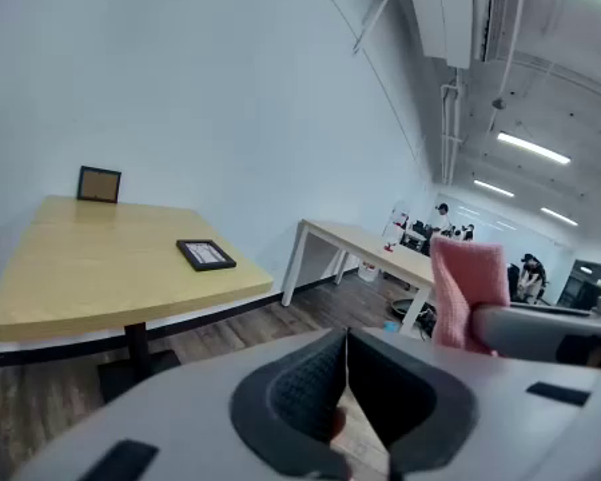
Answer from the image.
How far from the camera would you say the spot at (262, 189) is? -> 113.3 centimeters
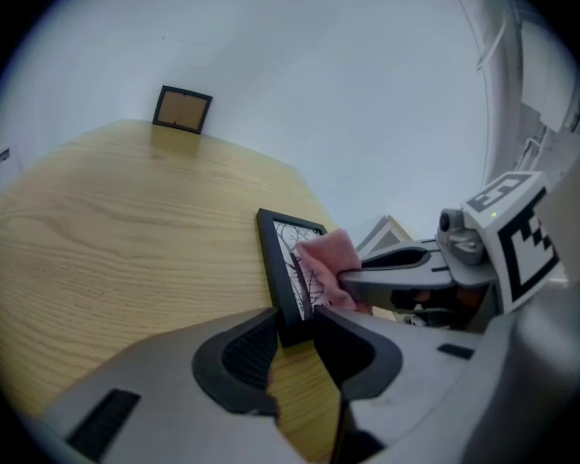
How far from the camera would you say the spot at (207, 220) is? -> 14.4 centimeters
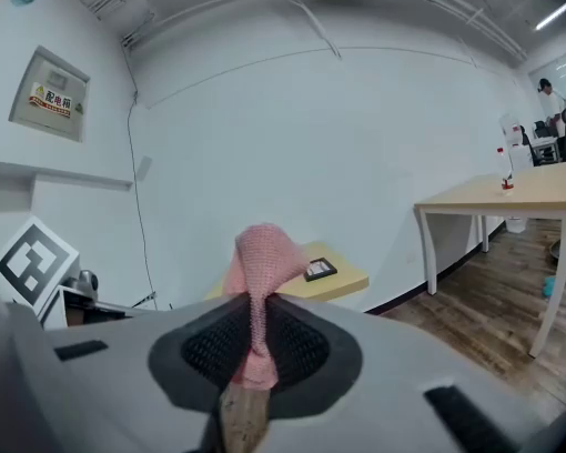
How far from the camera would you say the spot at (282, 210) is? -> 105.9 centimeters
